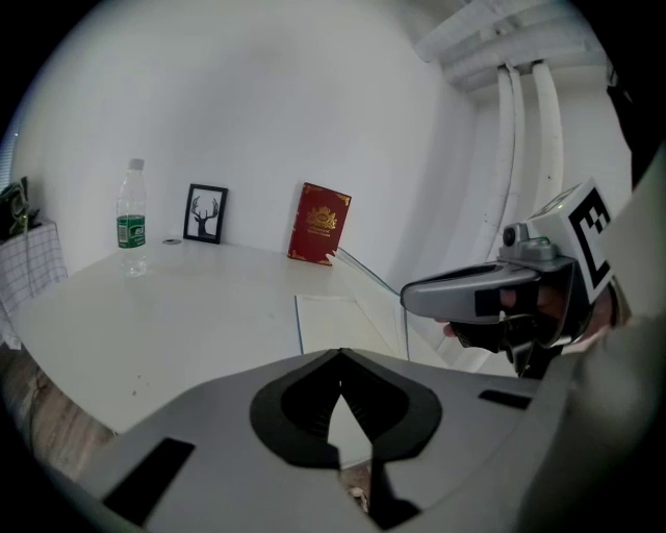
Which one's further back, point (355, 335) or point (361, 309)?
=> point (361, 309)
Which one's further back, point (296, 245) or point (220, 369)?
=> point (296, 245)
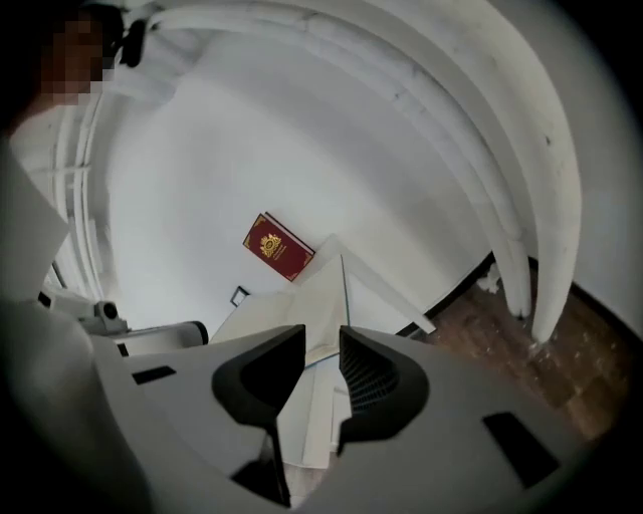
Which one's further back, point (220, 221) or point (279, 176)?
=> point (220, 221)
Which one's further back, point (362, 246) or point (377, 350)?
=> point (362, 246)
